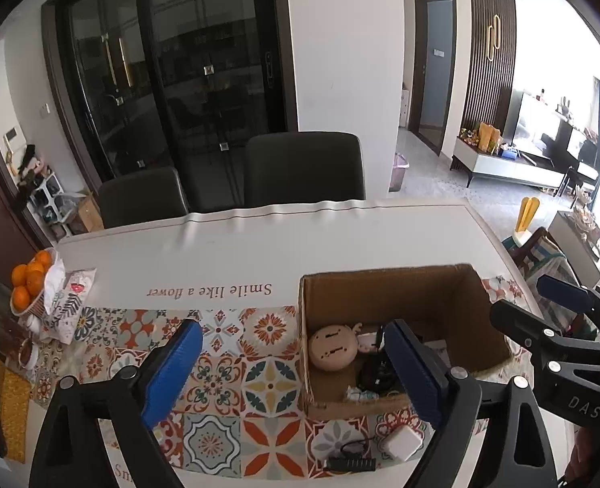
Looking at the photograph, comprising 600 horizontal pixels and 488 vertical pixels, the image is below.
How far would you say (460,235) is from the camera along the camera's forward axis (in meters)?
0.532

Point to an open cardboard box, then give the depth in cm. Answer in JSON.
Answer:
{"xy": [397, 287], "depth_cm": 30.0}

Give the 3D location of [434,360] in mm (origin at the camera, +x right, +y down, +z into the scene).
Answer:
(50, 43, 75)

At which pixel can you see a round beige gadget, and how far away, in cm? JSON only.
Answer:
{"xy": [332, 349], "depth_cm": 31.7}

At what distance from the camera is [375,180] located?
5.146 ft

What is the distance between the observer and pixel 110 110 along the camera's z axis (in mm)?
1132

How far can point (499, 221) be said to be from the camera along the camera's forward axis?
5.500 feet

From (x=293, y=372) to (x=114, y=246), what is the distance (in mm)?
610

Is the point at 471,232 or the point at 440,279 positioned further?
the point at 471,232

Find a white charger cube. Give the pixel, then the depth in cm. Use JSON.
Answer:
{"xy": [402, 443], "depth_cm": 22.6}

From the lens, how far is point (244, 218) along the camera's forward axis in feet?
2.000

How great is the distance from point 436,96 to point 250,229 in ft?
11.909

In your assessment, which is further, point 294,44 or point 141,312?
point 294,44

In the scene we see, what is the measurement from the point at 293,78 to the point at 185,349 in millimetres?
1333

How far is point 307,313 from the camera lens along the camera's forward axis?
13.15 inches

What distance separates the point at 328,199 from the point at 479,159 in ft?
6.601

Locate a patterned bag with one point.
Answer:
(69, 299)

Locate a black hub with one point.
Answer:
(351, 464)

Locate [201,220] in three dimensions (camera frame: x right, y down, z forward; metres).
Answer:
(-0.259, -0.063, 0.615)

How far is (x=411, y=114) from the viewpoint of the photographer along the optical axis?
299.9 cm

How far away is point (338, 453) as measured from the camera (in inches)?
9.71
